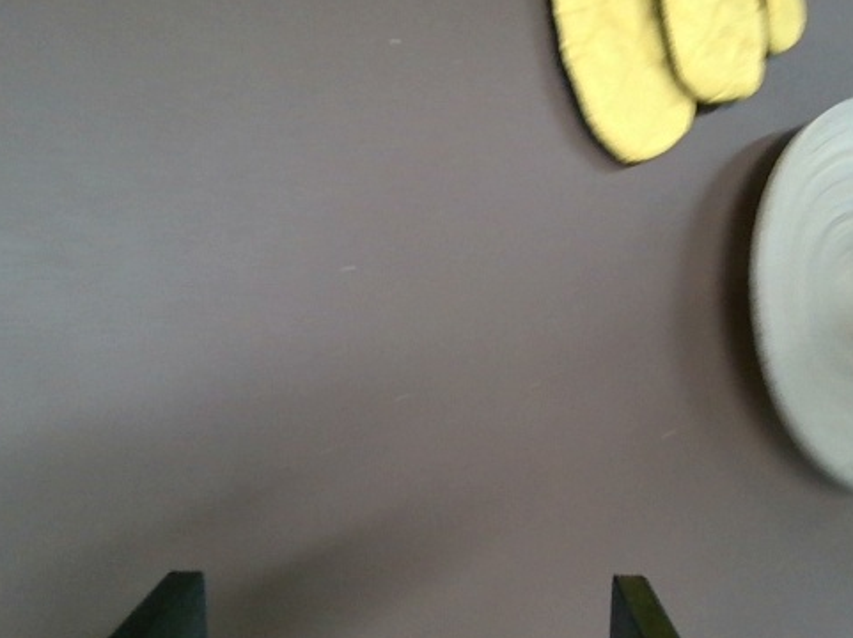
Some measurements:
Robot, how far forward along the gripper's pointing direction is the plate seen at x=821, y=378 from your fingertips in inches? Answer: 13.6 inches forward.
